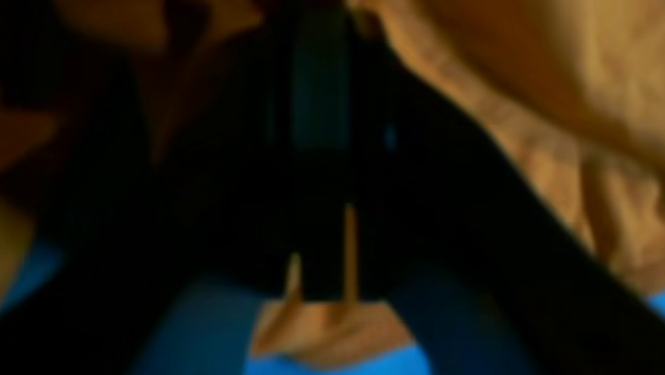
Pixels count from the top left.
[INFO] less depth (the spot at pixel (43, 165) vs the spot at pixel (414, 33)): the spot at pixel (43, 165)
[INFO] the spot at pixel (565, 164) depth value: 18.0 cm
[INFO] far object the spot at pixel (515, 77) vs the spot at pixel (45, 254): the spot at pixel (515, 77)
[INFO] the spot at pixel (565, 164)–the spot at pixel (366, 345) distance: 7.1 cm
